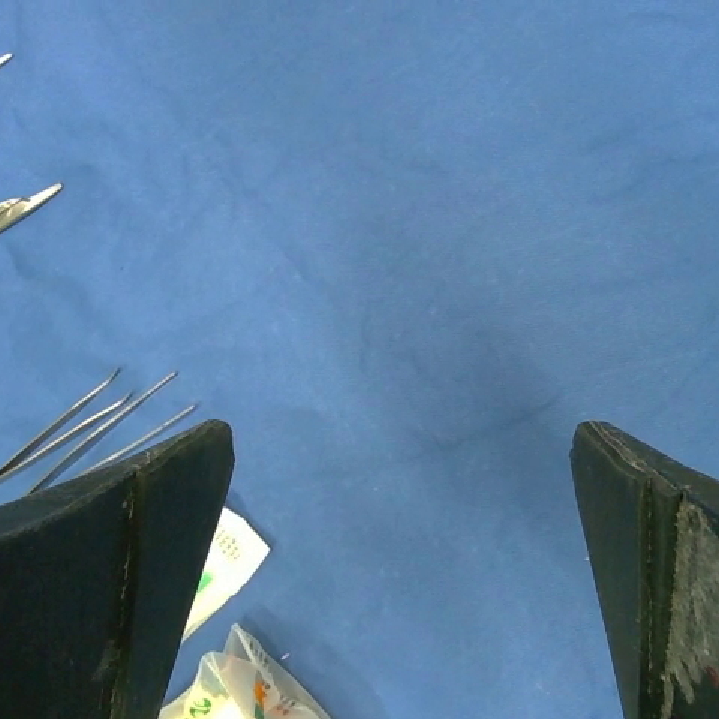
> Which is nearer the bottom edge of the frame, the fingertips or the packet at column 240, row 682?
the packet at column 240, row 682
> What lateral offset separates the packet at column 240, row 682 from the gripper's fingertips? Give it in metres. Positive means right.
-0.075
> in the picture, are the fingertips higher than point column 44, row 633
yes
